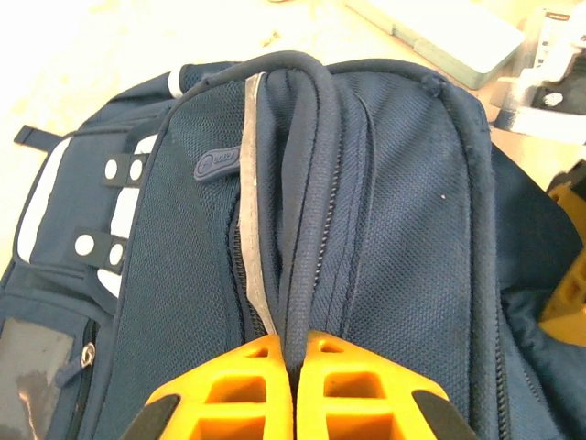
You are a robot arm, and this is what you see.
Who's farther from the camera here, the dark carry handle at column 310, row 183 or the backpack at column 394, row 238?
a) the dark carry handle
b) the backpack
b)
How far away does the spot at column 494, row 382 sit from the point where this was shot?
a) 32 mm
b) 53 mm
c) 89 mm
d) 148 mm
c)
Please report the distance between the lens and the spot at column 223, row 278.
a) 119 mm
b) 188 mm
a)
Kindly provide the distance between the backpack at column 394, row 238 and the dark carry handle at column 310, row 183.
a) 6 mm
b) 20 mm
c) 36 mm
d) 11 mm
c)
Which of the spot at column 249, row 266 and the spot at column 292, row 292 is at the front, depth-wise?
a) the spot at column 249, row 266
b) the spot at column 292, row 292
b)
